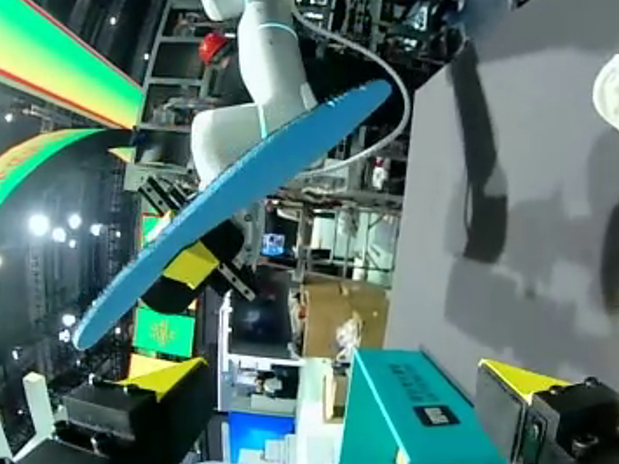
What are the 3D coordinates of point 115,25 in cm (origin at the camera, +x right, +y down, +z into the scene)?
(-318.1, -320.9, 459.6)

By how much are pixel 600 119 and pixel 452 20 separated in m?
2.754

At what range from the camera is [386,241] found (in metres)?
3.779

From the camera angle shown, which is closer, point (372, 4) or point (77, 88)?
point (372, 4)

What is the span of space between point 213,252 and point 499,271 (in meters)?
0.377

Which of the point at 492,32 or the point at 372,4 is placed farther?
the point at 372,4

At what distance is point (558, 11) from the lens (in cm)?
32.9

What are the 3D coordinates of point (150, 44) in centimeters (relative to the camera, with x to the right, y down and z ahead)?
(-280.8, -315.1, 532.1)

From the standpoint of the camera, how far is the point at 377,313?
3.019 metres

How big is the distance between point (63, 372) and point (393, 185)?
227.68 inches

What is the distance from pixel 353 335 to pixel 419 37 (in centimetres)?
239.4

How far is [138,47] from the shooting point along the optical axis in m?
5.321

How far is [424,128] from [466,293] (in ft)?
1.491

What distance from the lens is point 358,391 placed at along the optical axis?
27.48 inches

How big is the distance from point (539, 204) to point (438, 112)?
436 mm

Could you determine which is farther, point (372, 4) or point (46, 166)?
point (46, 166)

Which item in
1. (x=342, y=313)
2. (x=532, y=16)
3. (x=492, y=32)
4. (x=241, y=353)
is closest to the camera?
(x=532, y=16)

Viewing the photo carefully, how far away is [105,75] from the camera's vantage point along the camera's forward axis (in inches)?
176.11

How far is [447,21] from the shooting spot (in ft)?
8.206

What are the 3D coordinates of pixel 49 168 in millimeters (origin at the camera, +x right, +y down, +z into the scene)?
(-3838, -911, 4363)

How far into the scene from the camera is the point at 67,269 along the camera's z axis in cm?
501.3

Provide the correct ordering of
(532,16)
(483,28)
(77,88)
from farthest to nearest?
1. (77,88)
2. (483,28)
3. (532,16)

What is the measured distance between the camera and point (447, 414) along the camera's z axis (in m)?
0.442
